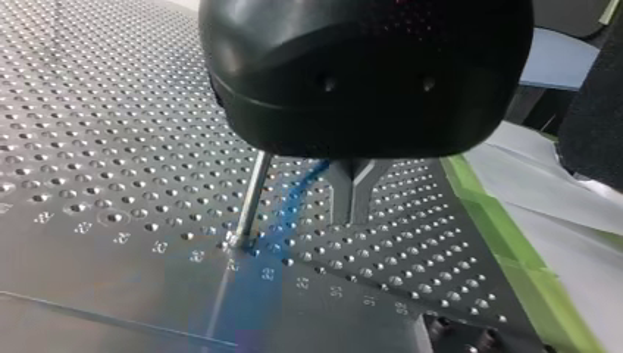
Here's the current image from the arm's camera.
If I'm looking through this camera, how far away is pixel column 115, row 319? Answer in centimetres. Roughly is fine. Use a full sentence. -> The camera sees pixel column 115, row 319 at a depth of 19 cm.
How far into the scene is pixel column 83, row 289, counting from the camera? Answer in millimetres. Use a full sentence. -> Seen from the camera, pixel column 83, row 289 lies at a depth of 200 mm.
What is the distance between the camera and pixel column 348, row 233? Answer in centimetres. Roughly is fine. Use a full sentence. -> From the lens, pixel column 348, row 233 is about 31 cm away.
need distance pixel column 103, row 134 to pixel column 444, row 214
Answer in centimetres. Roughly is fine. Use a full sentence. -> distance from pixel column 103, row 134 to pixel column 444, row 214 is roughly 28 cm
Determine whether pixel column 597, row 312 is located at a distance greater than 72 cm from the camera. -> No
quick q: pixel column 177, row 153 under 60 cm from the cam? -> Yes
